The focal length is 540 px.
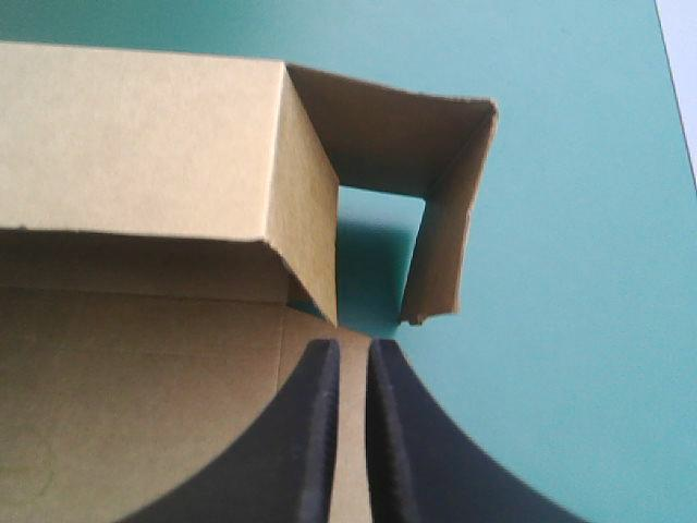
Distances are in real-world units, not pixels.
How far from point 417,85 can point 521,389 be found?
29.3 cm

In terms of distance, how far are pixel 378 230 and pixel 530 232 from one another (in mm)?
130

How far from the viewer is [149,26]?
53.2cm

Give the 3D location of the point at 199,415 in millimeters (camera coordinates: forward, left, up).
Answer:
(359, 98, -119)

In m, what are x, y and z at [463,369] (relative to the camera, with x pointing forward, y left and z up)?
(0.401, -0.086, -0.099)

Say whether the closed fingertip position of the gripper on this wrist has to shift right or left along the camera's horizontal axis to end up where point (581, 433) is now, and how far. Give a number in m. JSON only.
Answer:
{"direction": "right", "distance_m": 0.165}

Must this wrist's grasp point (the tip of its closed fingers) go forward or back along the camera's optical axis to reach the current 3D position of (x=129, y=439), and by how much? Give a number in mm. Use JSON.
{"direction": "forward", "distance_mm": 229}

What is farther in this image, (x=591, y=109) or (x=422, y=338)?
(x=591, y=109)

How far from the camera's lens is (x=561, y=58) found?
1.810ft

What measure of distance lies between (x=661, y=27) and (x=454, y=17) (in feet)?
0.747

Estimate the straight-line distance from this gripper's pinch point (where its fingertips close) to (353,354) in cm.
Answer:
26.7

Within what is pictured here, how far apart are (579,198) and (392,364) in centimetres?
42.5

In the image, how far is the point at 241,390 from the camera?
1.202 feet

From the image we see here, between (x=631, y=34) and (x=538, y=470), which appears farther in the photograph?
(x=631, y=34)

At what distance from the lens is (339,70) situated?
52.4 cm

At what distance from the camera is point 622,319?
1.402ft

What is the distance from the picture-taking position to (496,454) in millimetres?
376

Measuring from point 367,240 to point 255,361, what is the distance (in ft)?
0.442

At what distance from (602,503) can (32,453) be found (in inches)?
14.79

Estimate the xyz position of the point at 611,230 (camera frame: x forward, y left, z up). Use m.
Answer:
(0.464, -0.226, 0.005)

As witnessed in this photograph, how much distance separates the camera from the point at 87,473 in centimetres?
34.2

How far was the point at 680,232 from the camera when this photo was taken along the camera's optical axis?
1.537ft

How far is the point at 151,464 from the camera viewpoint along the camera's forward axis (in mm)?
345

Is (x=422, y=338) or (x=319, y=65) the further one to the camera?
(x=319, y=65)

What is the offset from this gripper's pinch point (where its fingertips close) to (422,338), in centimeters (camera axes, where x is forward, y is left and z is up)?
(28.8, -5.6, -4.6)
